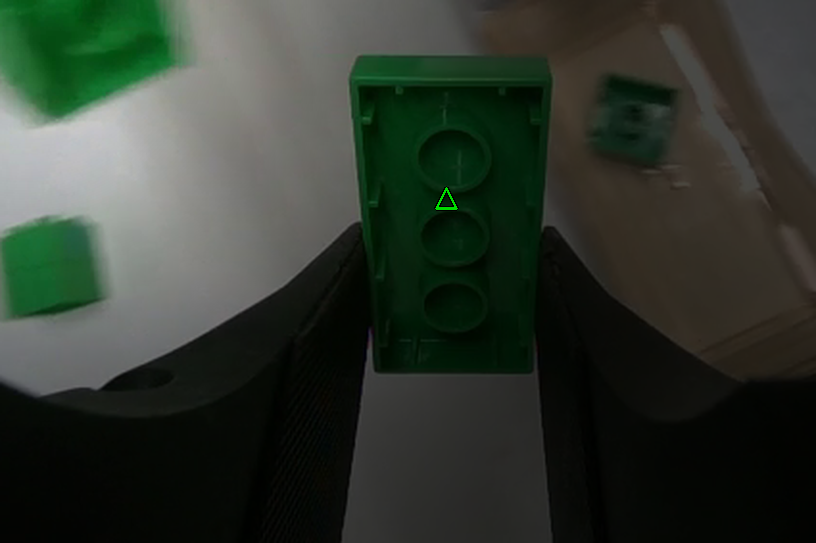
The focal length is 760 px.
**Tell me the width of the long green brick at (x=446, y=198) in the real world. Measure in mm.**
30 millimetres

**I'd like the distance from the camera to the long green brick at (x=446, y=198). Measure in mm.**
128 millimetres

